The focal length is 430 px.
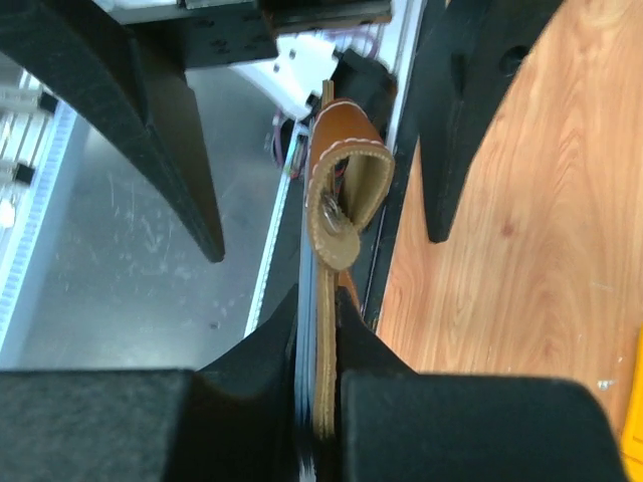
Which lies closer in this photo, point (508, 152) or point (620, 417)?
point (620, 417)

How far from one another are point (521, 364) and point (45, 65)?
17.57 inches

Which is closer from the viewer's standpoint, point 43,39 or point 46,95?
point 43,39

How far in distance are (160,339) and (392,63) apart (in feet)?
1.439

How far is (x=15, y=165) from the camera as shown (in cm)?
61.1

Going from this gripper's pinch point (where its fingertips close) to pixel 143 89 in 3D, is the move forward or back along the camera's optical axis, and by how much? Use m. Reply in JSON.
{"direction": "back", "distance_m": 0.031}

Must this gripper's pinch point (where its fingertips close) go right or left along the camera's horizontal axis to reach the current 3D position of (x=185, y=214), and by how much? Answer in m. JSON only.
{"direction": "left", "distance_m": 0.048}

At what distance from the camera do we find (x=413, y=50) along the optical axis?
525 millimetres

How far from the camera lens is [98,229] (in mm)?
583

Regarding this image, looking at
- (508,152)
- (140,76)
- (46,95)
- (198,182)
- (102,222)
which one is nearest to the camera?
(140,76)

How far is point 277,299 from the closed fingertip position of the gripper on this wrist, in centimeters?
35.5

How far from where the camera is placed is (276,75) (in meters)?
0.356

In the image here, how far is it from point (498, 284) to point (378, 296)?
127 millimetres

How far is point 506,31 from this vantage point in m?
0.106

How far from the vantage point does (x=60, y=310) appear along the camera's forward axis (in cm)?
57.3

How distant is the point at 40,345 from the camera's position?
57.0 centimetres

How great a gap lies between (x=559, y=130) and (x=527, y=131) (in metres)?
0.032

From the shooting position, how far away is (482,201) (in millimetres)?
464

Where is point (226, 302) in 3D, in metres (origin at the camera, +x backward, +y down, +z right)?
(-0.515, 0.073, -0.111)

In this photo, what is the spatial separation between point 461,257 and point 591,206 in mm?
142

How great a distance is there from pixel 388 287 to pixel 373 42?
297 millimetres

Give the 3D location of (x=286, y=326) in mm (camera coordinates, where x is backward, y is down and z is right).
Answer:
(-103, 20, -8)

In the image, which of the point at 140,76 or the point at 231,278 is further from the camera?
the point at 231,278

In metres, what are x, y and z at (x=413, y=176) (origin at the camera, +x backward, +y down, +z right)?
(-0.492, -0.074, 0.106)

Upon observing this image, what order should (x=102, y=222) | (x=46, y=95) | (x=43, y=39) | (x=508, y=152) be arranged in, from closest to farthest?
(x=43, y=39) → (x=508, y=152) → (x=102, y=222) → (x=46, y=95)

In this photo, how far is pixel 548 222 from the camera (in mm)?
442

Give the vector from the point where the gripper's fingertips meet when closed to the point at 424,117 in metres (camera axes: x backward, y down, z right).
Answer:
(-0.016, -0.066, 0.040)
